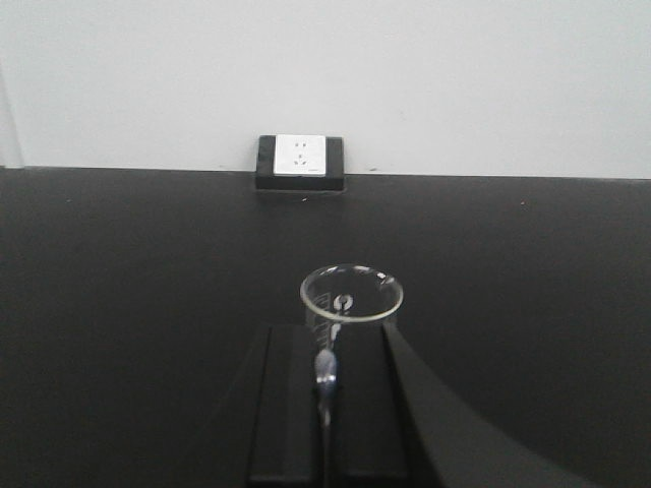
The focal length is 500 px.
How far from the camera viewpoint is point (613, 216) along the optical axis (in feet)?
2.46

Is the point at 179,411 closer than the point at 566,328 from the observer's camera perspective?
Yes

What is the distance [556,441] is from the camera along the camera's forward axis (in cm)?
37.0

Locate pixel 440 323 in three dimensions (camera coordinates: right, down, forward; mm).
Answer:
(114, 95, 498)

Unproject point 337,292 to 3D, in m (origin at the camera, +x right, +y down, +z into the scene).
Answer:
(0.010, 0.052, 0.409)

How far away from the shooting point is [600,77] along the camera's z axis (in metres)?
0.83

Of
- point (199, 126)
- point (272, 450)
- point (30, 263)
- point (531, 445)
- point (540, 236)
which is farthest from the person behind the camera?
point (199, 126)

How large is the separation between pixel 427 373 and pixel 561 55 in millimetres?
863

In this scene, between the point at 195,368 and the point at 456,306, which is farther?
the point at 456,306

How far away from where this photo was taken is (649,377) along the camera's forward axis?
17.10 inches

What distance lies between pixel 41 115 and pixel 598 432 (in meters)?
0.90

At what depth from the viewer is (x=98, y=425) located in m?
0.37

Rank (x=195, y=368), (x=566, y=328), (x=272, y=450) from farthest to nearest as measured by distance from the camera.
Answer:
(x=566, y=328) > (x=195, y=368) > (x=272, y=450)

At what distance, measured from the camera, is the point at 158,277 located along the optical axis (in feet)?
1.85

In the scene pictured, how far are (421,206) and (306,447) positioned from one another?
710mm

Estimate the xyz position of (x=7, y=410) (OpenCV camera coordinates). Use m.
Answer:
(-0.239, 0.138, 0.382)

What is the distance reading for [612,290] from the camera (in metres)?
0.56

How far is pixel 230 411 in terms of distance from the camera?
0.09 m

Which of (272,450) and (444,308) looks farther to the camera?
(444,308)

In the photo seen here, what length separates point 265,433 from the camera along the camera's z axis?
0.08m

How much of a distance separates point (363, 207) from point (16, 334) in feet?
1.54

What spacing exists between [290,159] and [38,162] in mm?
449

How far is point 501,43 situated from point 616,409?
1.983ft
